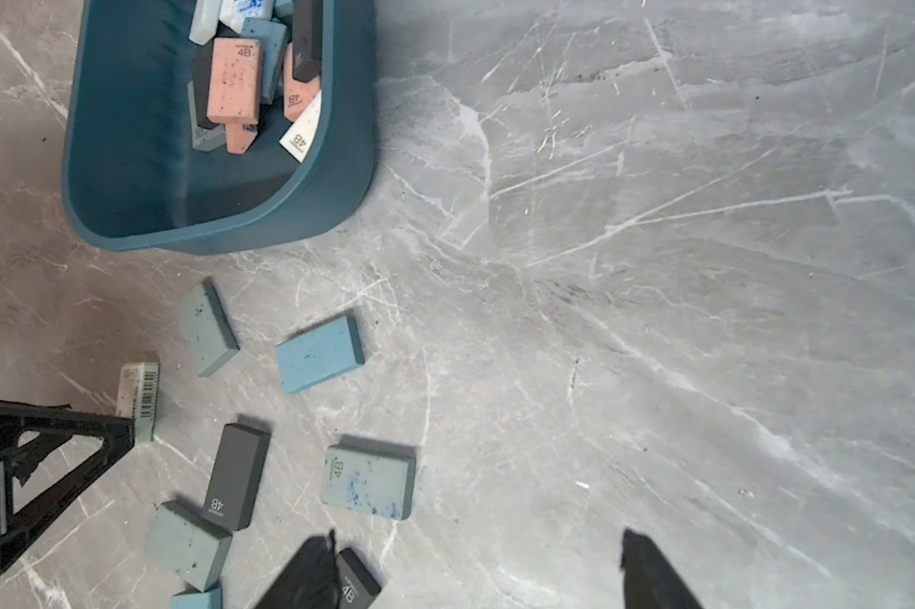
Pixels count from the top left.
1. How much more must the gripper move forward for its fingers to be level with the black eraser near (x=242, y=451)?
roughly 5.9 inches
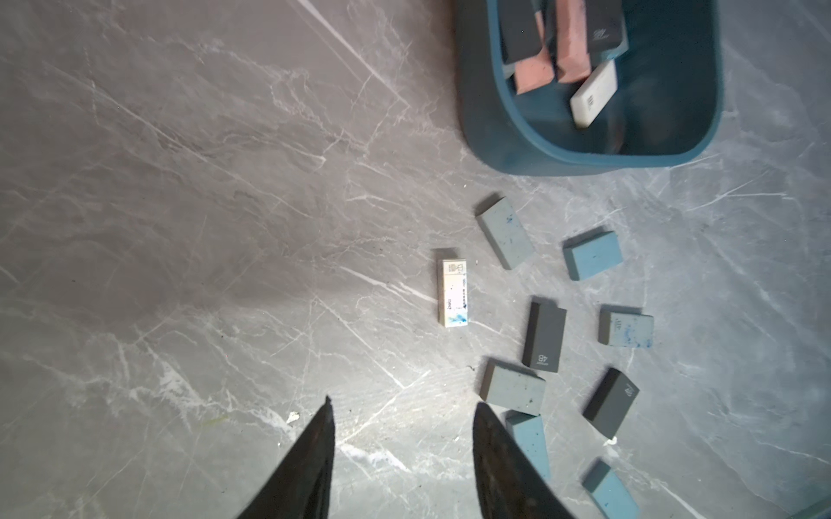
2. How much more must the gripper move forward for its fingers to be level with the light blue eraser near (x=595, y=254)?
roughly 5.5 inches
